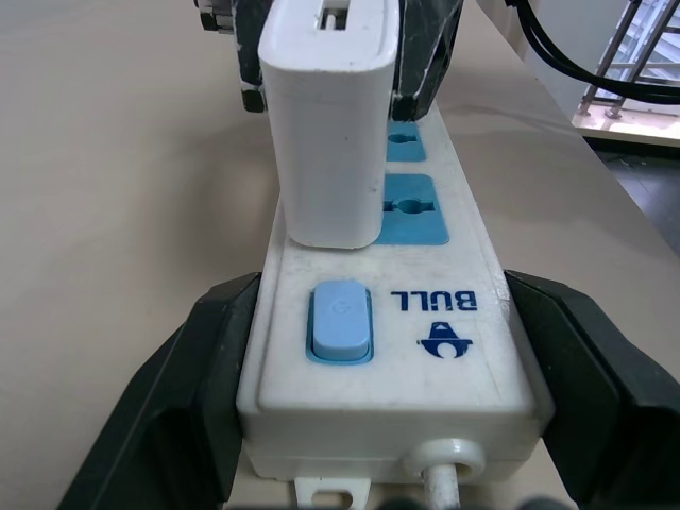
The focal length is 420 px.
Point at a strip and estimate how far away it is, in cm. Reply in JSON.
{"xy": [446, 350], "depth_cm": 8.1}
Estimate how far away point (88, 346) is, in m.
0.114
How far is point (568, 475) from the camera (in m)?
0.072
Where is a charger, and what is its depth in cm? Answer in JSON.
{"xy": [328, 118], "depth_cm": 7.5}
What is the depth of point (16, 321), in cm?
11.9
